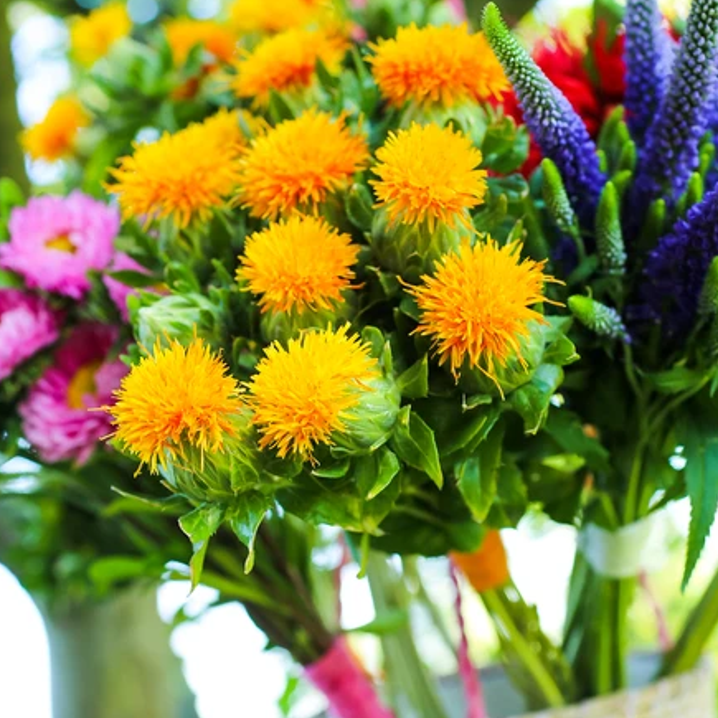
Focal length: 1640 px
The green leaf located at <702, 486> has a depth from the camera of 64 centimetres.
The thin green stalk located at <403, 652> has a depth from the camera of 81 centimetres.
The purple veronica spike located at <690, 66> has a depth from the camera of 62 centimetres.
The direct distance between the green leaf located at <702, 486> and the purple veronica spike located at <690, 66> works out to 16 centimetres.
